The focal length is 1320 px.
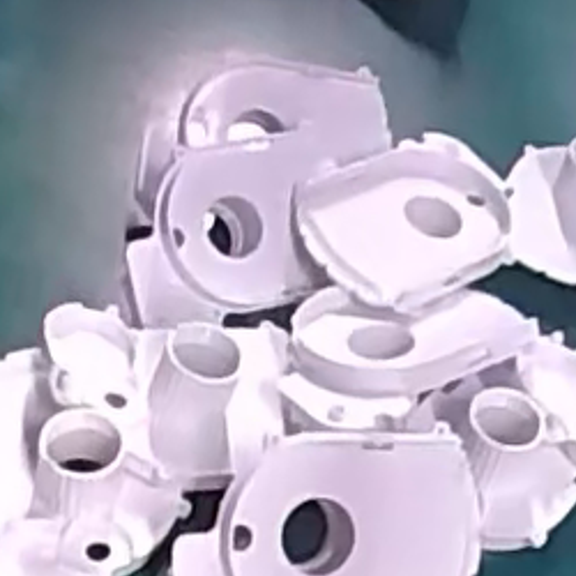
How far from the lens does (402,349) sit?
1.531ft

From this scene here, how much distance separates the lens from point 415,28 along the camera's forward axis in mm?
638

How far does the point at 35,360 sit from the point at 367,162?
14.9 cm

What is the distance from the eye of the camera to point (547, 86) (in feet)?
2.15

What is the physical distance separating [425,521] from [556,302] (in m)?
0.14

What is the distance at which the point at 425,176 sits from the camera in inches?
20.71

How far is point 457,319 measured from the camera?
475mm

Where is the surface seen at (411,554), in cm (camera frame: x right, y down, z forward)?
(3.9, 8.4, 41.3)

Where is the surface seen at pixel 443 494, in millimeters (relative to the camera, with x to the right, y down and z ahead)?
(50, 66, 417)

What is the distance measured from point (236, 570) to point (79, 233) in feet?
0.60

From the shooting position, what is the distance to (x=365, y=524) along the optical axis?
1.347ft

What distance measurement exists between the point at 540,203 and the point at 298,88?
0.378 ft

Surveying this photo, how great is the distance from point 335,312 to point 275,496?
0.315ft

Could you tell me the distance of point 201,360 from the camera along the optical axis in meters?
0.44

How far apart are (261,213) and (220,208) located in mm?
17

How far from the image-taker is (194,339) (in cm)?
43.8

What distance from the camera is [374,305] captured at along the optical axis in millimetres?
481

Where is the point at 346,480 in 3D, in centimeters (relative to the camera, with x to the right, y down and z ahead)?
(1.8, 6.0, 41.0)
